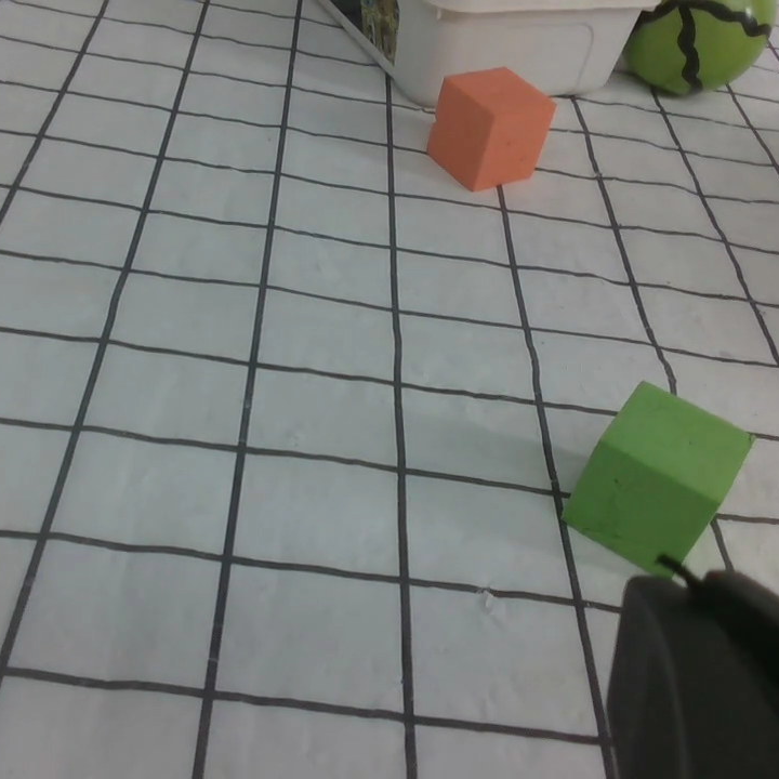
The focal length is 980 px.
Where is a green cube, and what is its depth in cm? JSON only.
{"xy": [658, 476], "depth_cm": 26.5}
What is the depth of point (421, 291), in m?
0.372
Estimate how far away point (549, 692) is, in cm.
24.9
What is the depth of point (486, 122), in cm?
41.6
